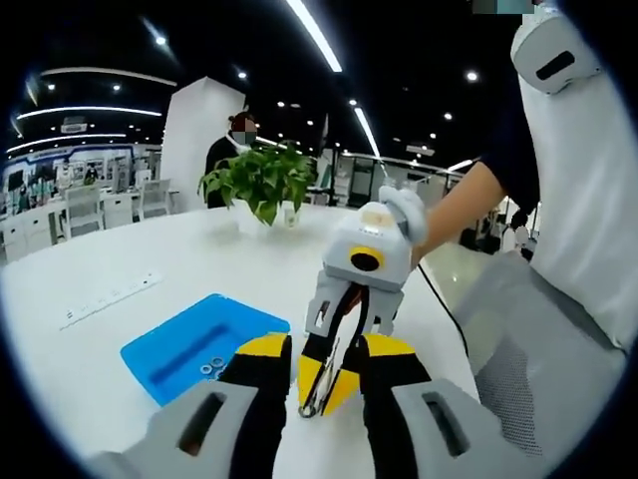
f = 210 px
what is distance of the thin steel tweezers seen at (312, 400) to the camera
A: 6.4cm
B: 2.9cm
C: 29.8cm
D: 13.8cm
Answer: D
So how far away from us is the spot at pixel (148, 239) in this picture?
A: 31.8cm
B: 51.9cm
Answer: B
What's the camera's distance to the spot at pixel (259, 288)?
A: 38.7cm
B: 27.3cm
C: 19.2cm
Answer: A
Is the distance from the camera to the spot at pixel (295, 214) greater than the distance to the spot at pixel (184, 159)?
A: Yes
B: No
Answer: B
Kindly provide the distance between the spot at pixel (245, 234) and the spot at pixel (405, 159).
A: 1018.1cm
B: 562.7cm
C: 311.0cm
D: 171.9cm
Answer: B
Say the depth of the spot at pixel (245, 234).
A: 158.5cm
B: 74.0cm
Answer: B
